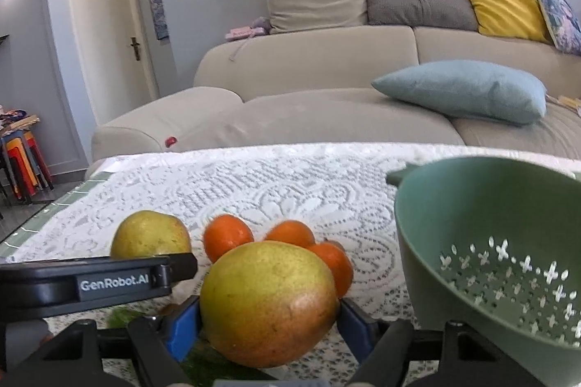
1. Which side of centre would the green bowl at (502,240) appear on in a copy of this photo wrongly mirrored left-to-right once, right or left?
left
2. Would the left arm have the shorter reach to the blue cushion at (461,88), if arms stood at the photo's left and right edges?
no
